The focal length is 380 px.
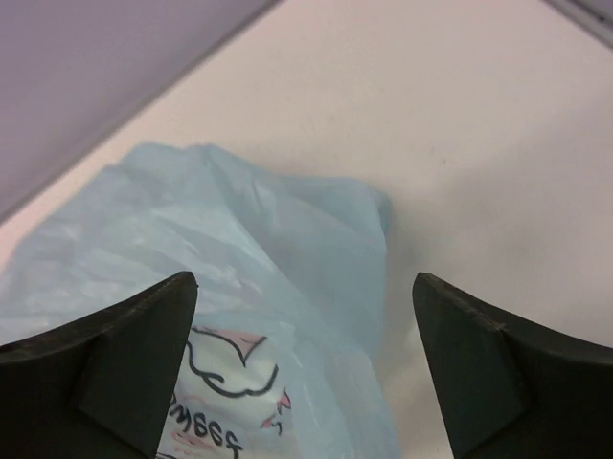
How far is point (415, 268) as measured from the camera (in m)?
0.342

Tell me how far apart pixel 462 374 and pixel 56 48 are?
0.609 m

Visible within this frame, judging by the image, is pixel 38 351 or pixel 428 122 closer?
pixel 38 351

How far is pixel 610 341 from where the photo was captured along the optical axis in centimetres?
26.3

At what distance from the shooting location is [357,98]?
41.4 centimetres

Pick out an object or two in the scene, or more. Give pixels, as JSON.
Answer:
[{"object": "bag", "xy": [239, 229]}]

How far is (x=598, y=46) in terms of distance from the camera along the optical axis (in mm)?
323

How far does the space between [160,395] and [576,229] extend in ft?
1.039

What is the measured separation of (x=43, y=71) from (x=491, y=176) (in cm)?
57.8

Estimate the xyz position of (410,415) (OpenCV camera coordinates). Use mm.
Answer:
(88, 154, 308)

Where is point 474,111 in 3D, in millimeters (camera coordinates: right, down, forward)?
(162, -110, 353)

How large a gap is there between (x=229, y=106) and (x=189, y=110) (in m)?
0.072

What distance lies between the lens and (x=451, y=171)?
0.346m

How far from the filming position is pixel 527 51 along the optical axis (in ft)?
1.143

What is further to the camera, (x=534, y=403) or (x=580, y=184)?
(x=580, y=184)

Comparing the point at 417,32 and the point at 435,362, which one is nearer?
the point at 435,362

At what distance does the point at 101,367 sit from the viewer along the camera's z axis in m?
0.081

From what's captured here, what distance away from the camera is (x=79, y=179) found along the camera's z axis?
591mm
